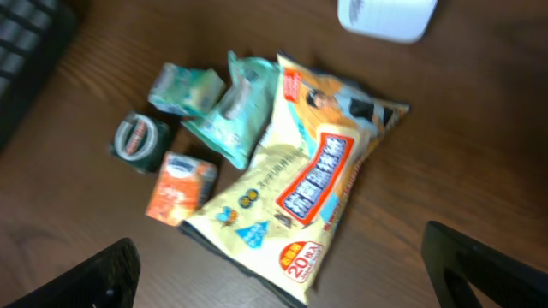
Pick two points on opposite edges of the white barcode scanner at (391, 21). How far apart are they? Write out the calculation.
Actual size ≈ 8.6 cm
Opposite edges: (340, 21), (428, 21)
Size in the image = 428 − 340 = 88 px
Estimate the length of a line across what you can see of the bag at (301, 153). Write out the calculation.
Actual size ≈ 18.8 cm
Opposite edges: (242, 268), (339, 80)
Size in the image = √((339 − 242)² + (268 − 80)²) = 212 px
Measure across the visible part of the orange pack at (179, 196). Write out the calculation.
Actual size ≈ 7.3 cm
Opposite edges: (170, 225), (193, 158)
Size in the image = √((193 − 170)² + (225 − 158)²) = 71 px
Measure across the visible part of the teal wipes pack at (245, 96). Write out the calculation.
Actual size ≈ 11.3 cm
Opposite edges: (212, 148), (269, 61)
Size in the image = √((269 − 212)² + (148 − 61)²) = 104 px
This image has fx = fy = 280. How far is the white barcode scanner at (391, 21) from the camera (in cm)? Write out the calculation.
Distance = focal length × actual size ÷ size in the image = 280 × 8.6 ÷ 88 = 27.4 cm
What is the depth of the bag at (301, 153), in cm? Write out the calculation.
Distance = focal length × actual size ÷ size in the image = 280 × 18.8 ÷ 212 = 24.8 cm
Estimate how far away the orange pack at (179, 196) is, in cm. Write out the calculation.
Distance = focal length × actual size ÷ size in the image = 280 × 7.3 ÷ 71 = 28.8 cm
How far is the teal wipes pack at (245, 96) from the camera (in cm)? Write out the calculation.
Distance = focal length × actual size ÷ size in the image = 280 × 11.3 ÷ 104 = 30.4 cm
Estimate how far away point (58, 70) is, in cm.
41.7
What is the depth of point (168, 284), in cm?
30.5
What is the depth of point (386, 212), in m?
0.266
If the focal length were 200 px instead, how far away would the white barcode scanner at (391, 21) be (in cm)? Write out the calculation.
Distance = focal length × actual size ÷ size in the image = 200 × 8.6 ÷ 88 = 19.5 cm
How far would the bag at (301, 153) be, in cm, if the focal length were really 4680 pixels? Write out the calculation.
Distance = focal length × actual size ÷ size in the image = 4680 × 18.8 ÷ 212 = 415.0 cm
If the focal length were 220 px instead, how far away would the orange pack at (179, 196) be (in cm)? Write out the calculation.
Distance = focal length × actual size ÷ size in the image = 220 × 7.3 ÷ 71 = 22.6 cm
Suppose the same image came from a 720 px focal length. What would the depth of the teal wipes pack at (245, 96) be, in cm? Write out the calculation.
Distance = focal length × actual size ÷ size in the image = 720 × 11.3 ÷ 104 = 78.2 cm
